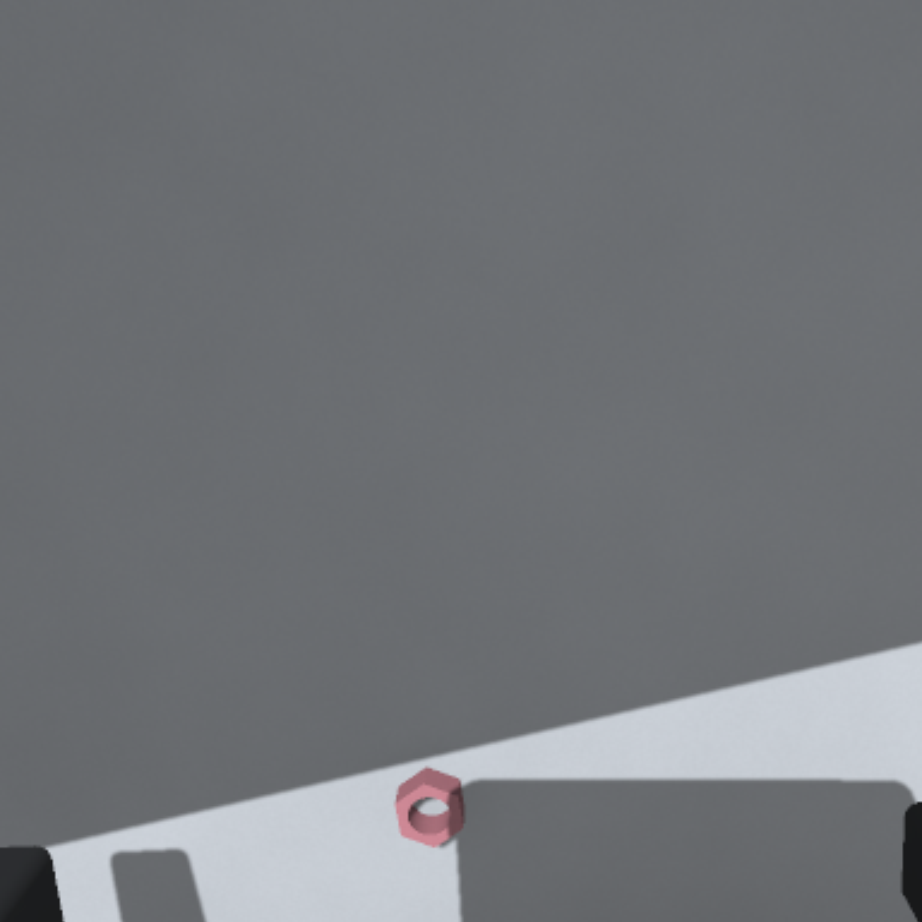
> am I lined up on the nut to within 0.041 metres
Write 1 for yes and 0 for no.
1
> how far forward must the claw go to be level with the nut
Around 0.033 metres.
> Question for the scene: gripper goes 0.05 metres ahead in its facing direction — is point (x=558, y=51) still beyond it? Write 1 for yes and 0 for no.
0
> Move the jaws to point at point (x=786, y=572): how far each way?
Right: 0.044 metres and up: 0.026 metres.
> Seen from my wrist camera, is point (x=558, y=51) above or below my line, and how far?
Up: 0.097 metres.
> How far sideways must you move the gripper to be aligned with point (x=558, y=51)?
Right: 0.010 metres.
> Please estimate how far point (x=786, y=572) lies ahead of the gripper tips along its pointing axis.
Around 0.035 metres.
